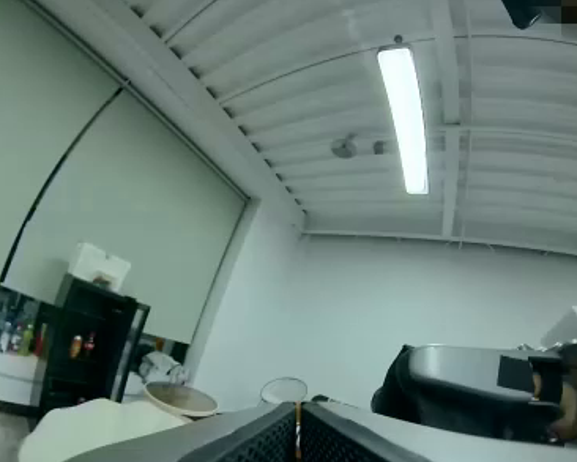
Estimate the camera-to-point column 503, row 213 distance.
2.03 metres
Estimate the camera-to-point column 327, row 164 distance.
2.52 metres
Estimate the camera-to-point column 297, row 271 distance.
3.27 metres
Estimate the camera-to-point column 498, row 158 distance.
1.61 metres
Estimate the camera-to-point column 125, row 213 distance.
1.76 metres
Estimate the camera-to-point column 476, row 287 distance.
2.13 metres
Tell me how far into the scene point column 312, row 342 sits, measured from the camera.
2.63 metres
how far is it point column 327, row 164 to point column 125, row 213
1.95 metres
